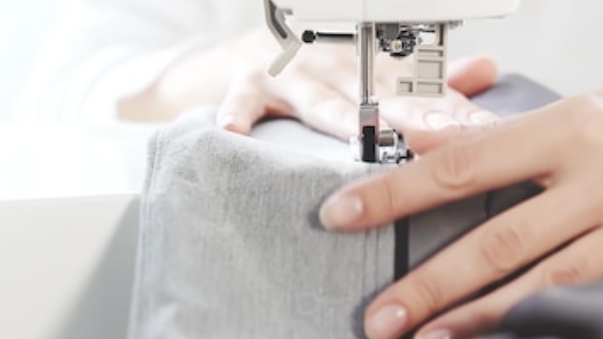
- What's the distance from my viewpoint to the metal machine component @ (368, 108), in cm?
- 61.3 centimetres
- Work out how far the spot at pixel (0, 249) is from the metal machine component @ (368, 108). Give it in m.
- 0.124 metres
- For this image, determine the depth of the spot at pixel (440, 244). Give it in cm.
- 57.5 centimetres
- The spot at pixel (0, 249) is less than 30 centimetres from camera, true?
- nope
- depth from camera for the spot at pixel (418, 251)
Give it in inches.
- 22.6 inches
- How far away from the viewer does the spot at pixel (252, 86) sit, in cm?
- 72.1 centimetres
